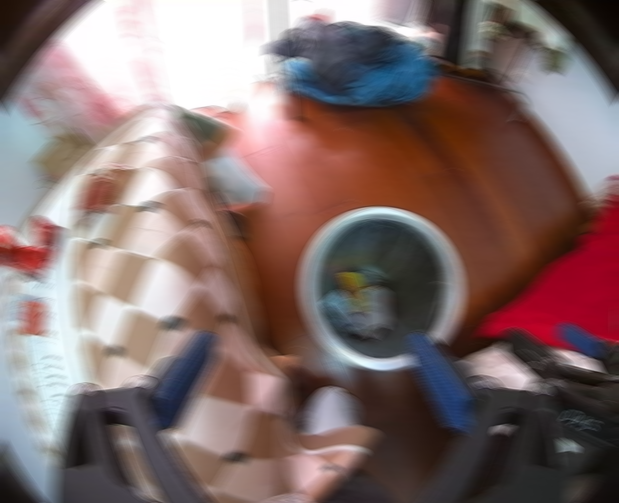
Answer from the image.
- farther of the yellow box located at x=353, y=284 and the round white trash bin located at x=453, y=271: The yellow box.
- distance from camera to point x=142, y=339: 166 millimetres.
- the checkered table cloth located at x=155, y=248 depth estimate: 189 millimetres.
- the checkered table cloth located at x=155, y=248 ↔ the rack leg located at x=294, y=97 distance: 740 millimetres.
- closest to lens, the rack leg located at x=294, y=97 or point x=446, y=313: Point x=446, y=313.
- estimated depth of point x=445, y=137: 742 millimetres.
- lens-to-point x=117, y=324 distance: 169 millimetres.
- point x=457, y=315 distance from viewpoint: 576 millimetres.
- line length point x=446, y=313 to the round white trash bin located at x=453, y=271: 69 millimetres.
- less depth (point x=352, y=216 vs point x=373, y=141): Point x=352, y=216.
